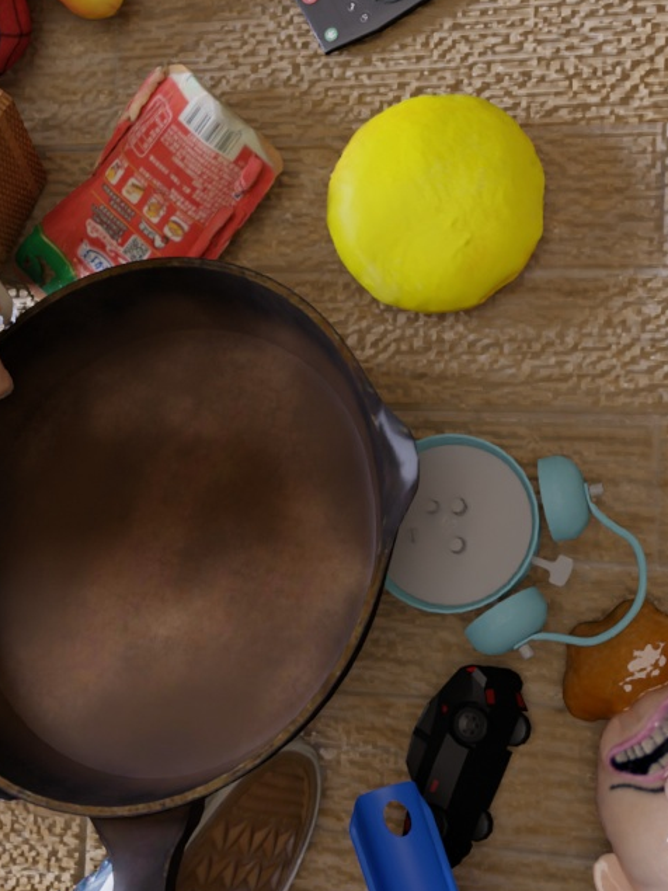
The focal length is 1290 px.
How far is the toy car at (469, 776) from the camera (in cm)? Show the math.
Edge pixels: (519, 675), (447, 855)
Actual size: about 8.2 cm
Size in pixels = sqrt((519 - 447)^2 + (855 - 675)^2) = 194 px
Distance from the camera = focal length * actual size / size in pixels = 1290 * 8.2 / 194 = 54.5 cm
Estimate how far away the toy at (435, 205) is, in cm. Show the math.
Edge pixels: (326, 203), (544, 203)
Actual size: about 9.3 cm
Size in pixels = 544 - 326 = 218 px
Distance from the camera = focal length * actual size / size in pixels = 1290 * 9.3 / 218 = 55.0 cm
